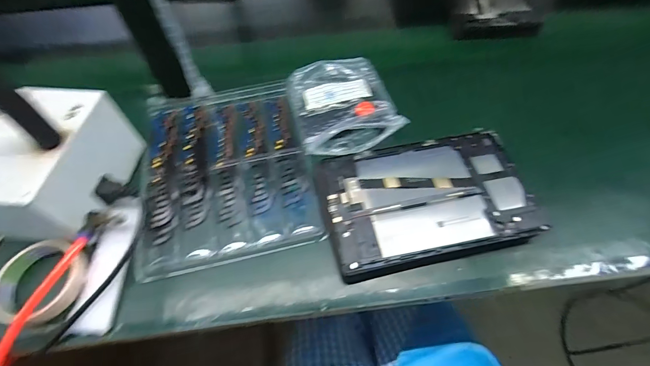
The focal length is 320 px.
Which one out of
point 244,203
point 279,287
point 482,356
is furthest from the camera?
point 482,356

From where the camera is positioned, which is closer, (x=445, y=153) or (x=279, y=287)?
(x=279, y=287)

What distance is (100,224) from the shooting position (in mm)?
373

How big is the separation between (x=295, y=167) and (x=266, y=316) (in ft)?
0.62

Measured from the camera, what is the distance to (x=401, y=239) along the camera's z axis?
14.12 inches

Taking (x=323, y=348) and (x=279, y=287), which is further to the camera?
(x=323, y=348)

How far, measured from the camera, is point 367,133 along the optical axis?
459mm

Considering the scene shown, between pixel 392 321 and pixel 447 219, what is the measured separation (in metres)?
0.25

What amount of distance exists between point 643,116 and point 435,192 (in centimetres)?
58.5

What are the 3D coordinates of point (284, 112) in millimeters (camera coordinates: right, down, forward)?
(-61, -109, 493)

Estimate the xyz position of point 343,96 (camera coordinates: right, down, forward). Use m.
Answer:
(0.029, -0.133, 0.494)

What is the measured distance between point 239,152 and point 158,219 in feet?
0.45

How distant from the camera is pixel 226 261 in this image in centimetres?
36.7

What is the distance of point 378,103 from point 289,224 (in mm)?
232

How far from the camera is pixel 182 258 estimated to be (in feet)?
1.21

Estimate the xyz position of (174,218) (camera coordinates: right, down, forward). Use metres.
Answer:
(-0.186, 0.044, 0.398)

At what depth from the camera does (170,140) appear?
18.14 inches

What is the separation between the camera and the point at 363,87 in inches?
19.68

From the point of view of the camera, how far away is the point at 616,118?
705 mm

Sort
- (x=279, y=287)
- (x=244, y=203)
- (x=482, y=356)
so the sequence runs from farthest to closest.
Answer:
(x=482, y=356), (x=244, y=203), (x=279, y=287)

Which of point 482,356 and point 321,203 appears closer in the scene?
point 321,203

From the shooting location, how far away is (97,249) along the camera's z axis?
379mm

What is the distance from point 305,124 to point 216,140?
0.13 meters
